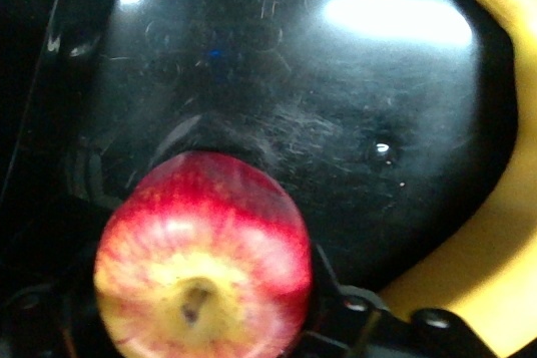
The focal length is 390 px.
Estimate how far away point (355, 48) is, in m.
0.159
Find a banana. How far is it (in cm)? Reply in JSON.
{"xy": [483, 275], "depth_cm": 14.7}
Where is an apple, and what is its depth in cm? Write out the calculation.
Pixel: (202, 274)
Edges: (96, 255), (310, 255)
Size in the image = 310 − 96 = 214 px
Actual size ≈ 6.8 cm
Distance from the camera = focal length × actual size / size in the image = 390 × 6.8 / 214 = 12.4 cm
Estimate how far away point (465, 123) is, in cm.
16.6
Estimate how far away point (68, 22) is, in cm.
15.6
